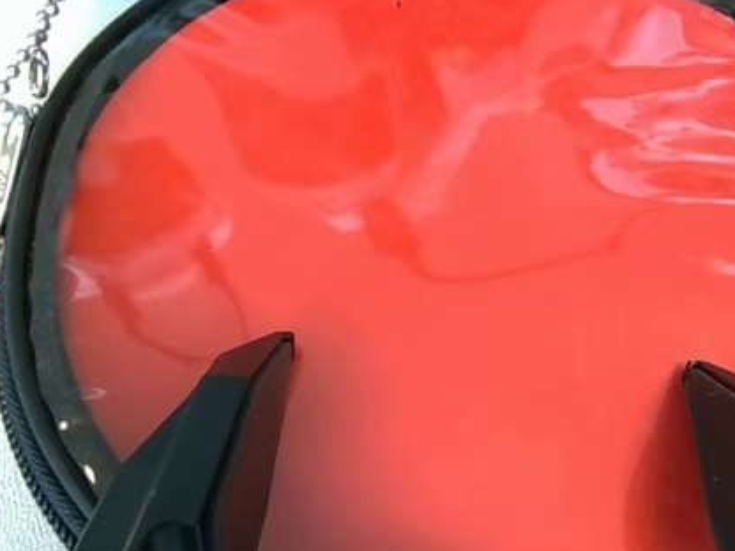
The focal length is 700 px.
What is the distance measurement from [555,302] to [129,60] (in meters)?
0.111

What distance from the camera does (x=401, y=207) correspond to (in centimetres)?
15.3

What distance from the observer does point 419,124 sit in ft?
0.534

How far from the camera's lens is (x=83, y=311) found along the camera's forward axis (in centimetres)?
14.2

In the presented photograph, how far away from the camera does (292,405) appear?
0.429 feet

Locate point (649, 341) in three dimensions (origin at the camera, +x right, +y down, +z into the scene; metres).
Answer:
(0.057, 0.013, 0.136)

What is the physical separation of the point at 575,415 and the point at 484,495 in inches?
0.93

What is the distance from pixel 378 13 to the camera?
177 mm

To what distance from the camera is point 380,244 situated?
149 millimetres

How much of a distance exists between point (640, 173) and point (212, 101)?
0.323ft

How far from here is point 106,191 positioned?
154mm

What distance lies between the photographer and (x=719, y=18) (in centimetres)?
17.2

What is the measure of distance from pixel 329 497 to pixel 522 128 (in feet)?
0.310

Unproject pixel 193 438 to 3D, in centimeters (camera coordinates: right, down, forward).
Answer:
(-2.3, 2.1, 9.2)

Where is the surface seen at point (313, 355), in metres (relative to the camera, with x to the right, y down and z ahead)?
(-0.010, 0.016, 0.136)

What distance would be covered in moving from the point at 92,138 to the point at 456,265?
0.274 feet

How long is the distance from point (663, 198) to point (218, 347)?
0.101 metres

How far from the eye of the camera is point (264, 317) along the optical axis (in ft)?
0.459
